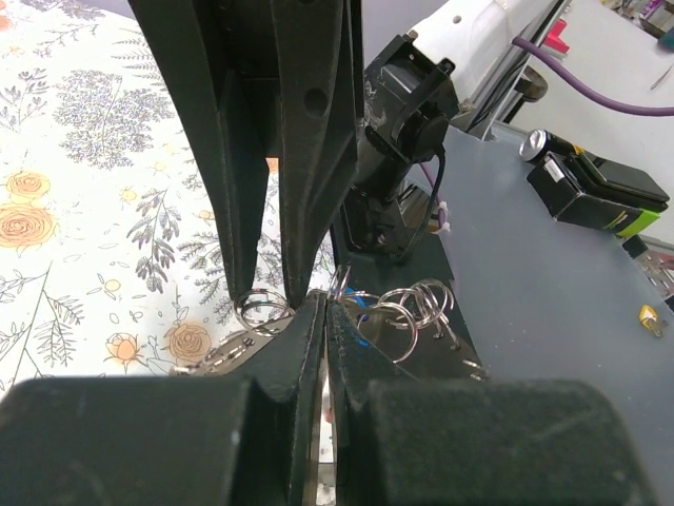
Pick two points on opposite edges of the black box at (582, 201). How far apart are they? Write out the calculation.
True span ≈ 19.3 cm
Edges: (532, 171), (637, 234)
Span in pixels = √((637 − 532)² + (234 − 171)²) = 122 px
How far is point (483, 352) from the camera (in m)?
0.36
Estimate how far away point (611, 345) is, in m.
0.45
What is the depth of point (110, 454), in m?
0.03
